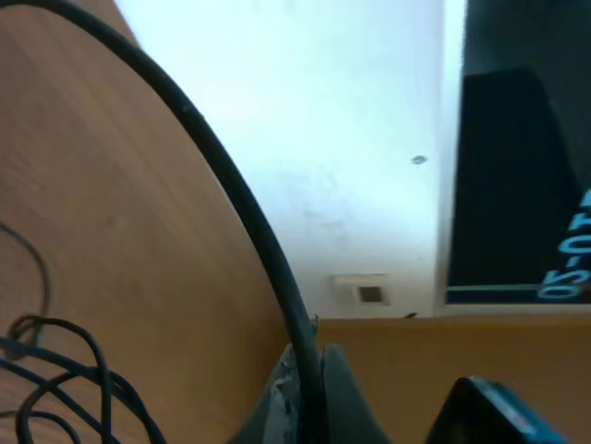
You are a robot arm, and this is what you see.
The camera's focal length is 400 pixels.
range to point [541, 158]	59.3 centimetres
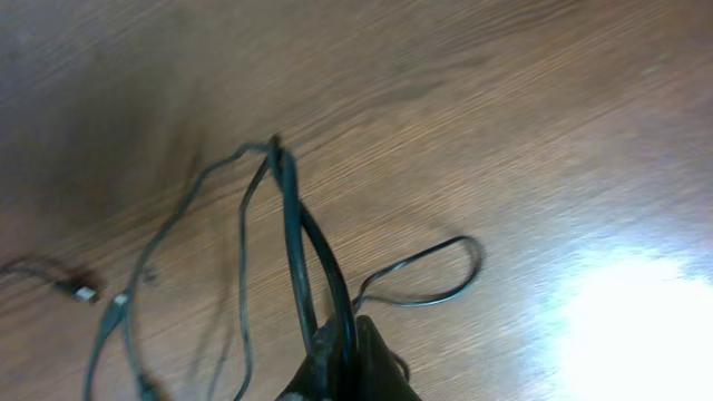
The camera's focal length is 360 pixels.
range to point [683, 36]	25.9 centimetres
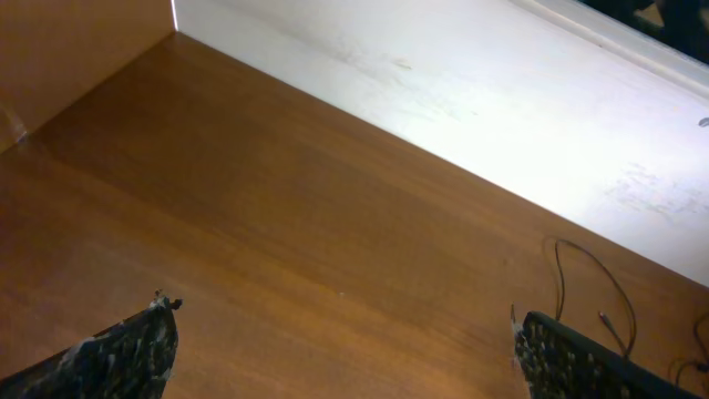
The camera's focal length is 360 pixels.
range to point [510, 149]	79.4 centimetres
